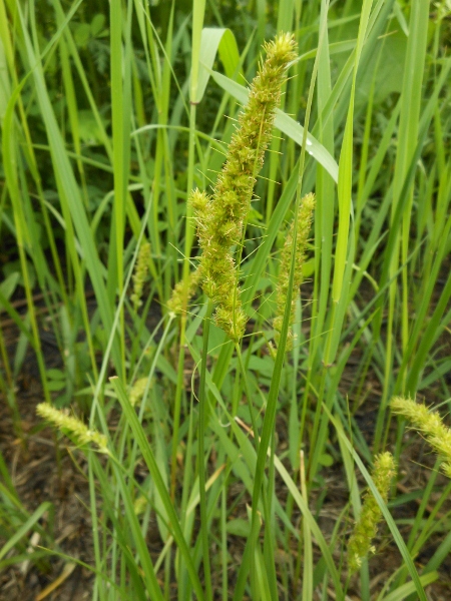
Camera distance of the carex leiorhyncha specimen seen at (239, 189)?
Answer: 6in
What distance is the green stem seen at (200, 456) from the camera at?
Answer: 7in
checking depth order, the spot at (231, 172) or the spot at (406, 129) nearer the camera?
Answer: the spot at (231, 172)
I need to know if the spot at (272, 70) is closer than 4in to the camera. (Y/N)
Answer: N
The spot at (230, 179) is how far from the camera?
Answer: 6in
